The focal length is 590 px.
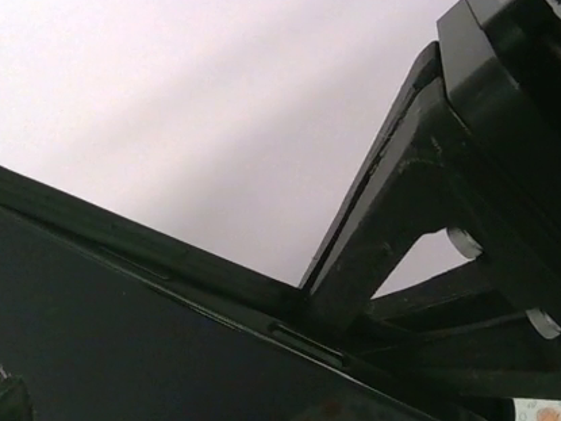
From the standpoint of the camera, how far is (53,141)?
0.364 metres

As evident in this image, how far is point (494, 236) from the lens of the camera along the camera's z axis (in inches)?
3.68

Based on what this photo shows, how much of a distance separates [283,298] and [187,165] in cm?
29.0

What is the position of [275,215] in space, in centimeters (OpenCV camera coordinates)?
(-0.4, 0.4, 45.5)

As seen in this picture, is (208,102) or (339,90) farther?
(339,90)

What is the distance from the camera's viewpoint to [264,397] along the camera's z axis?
134 millimetres

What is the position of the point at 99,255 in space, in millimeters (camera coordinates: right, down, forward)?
(-39, 9, 126)

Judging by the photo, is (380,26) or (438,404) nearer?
(438,404)

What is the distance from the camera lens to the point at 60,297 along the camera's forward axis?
134 millimetres

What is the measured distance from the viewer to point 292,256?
470 mm

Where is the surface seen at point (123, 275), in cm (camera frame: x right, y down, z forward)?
(-3.4, 1.4, 12.7)

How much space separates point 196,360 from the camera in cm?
13.4

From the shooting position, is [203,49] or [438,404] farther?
[203,49]

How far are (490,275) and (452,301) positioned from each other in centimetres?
3.8

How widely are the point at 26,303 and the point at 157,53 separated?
0.277 m

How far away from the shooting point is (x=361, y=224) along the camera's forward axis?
0.105m

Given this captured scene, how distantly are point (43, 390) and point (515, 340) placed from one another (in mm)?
113

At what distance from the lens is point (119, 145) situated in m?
0.385

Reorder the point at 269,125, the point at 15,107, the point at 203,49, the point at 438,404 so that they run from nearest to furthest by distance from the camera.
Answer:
the point at 438,404 < the point at 15,107 < the point at 203,49 < the point at 269,125

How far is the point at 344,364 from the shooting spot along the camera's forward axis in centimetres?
12.9

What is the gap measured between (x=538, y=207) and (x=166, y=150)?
336mm

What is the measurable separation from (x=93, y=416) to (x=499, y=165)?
117mm

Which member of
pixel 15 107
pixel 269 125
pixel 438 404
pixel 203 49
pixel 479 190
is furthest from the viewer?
pixel 269 125
